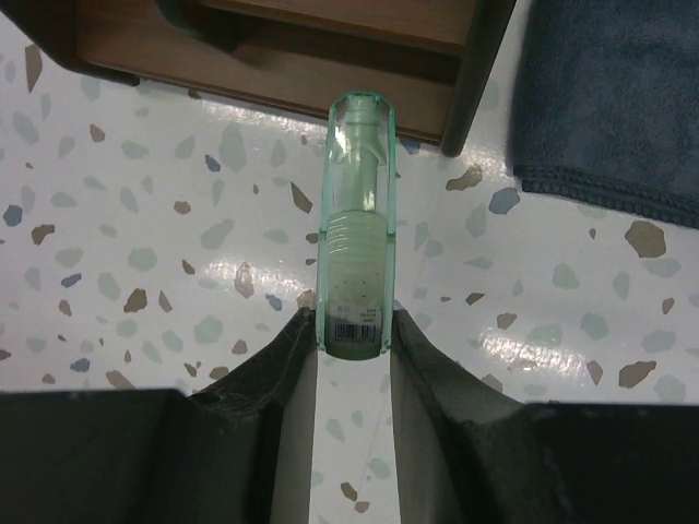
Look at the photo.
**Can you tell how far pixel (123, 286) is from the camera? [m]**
It's 0.264 meters away.

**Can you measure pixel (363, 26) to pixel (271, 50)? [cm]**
roughly 6.0 centimeters

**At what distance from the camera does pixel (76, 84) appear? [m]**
It's 0.243 meters away.

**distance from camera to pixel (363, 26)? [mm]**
The depth is 132 millimeters.

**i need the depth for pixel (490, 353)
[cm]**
Looks like 23.4 centimeters.

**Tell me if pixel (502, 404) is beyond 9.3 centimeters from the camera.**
nope

